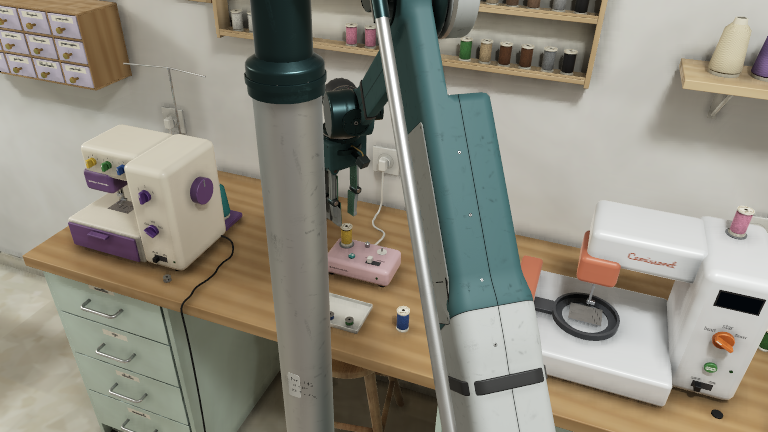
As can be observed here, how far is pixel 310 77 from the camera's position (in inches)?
16.30

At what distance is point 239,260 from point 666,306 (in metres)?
1.070

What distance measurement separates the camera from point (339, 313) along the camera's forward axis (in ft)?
4.613

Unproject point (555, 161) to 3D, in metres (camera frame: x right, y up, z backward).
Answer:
(0.458, 0.145, -1.562)

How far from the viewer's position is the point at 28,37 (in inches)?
70.73

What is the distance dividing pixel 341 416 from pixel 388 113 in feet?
3.648

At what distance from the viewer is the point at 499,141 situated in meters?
1.590

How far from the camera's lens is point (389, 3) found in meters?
0.705

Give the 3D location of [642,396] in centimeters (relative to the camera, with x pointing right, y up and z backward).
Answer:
(52.3, -36.5, -118.4)

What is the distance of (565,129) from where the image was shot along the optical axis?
4.951 feet

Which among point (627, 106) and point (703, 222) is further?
point (627, 106)

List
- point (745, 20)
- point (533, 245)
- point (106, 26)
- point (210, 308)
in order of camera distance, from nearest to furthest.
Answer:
point (745, 20) < point (210, 308) < point (533, 245) < point (106, 26)

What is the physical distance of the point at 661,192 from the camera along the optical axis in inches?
59.13

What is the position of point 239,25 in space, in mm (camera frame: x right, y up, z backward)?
(-407, 536, -1647)

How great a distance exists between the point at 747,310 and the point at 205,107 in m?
1.581

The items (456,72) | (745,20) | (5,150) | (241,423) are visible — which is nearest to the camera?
(745,20)

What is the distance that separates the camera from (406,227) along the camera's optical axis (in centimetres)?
173.2

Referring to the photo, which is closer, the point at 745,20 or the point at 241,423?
the point at 745,20

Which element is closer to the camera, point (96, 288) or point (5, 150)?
point (96, 288)

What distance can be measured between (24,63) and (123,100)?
30.2 cm

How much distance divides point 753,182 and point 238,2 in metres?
1.423

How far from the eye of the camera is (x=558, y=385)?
4.050 ft

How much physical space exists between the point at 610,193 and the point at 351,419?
3.911 feet
